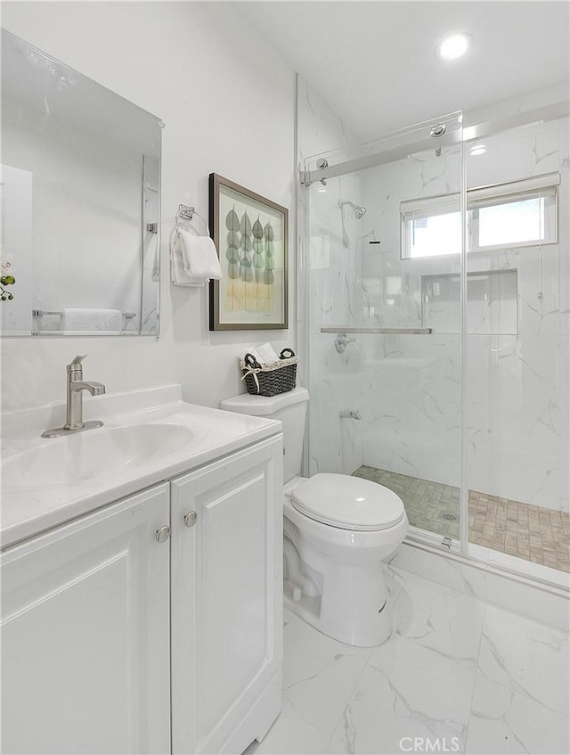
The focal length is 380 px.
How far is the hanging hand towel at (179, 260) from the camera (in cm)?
131.9
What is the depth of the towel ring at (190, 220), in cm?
135.5
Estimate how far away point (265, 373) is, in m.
1.599
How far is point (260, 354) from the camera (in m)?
1.682
